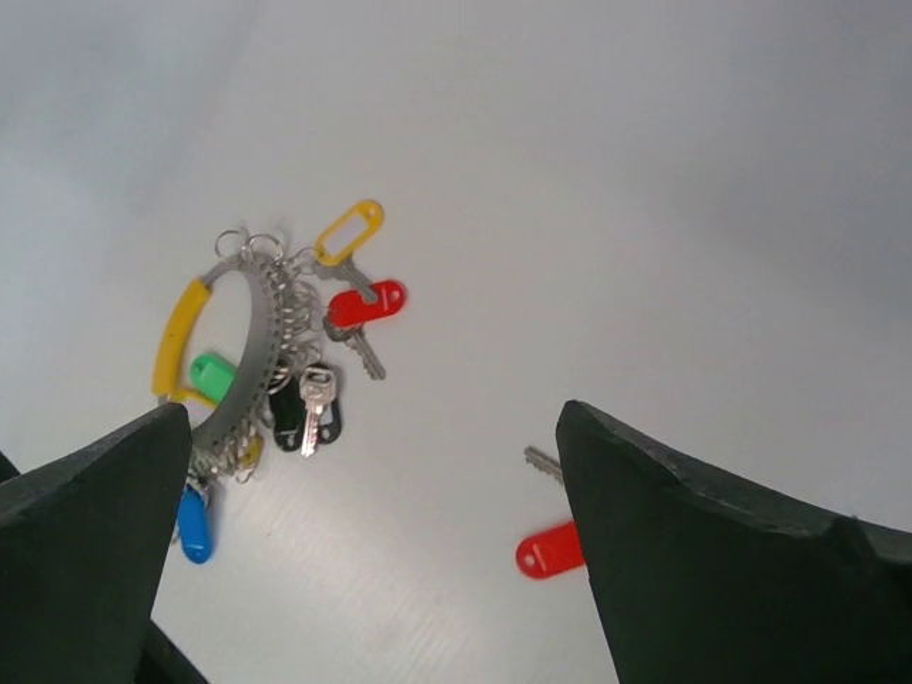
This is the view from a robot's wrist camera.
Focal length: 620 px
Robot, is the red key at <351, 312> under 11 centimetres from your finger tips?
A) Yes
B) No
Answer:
B) No
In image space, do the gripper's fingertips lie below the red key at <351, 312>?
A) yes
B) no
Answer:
A) yes
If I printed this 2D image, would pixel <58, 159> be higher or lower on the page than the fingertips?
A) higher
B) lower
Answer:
A) higher
